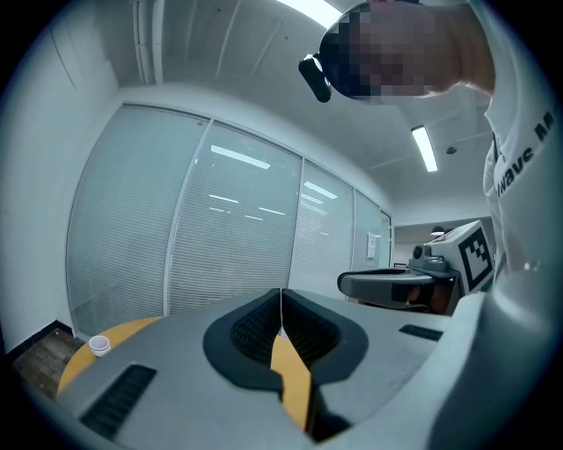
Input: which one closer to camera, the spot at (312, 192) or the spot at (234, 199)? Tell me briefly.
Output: The spot at (234, 199), by the look of it.
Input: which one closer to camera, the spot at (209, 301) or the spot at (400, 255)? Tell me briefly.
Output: The spot at (209, 301), by the look of it.
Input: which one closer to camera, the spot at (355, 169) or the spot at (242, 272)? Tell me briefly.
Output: The spot at (242, 272), by the look of it.
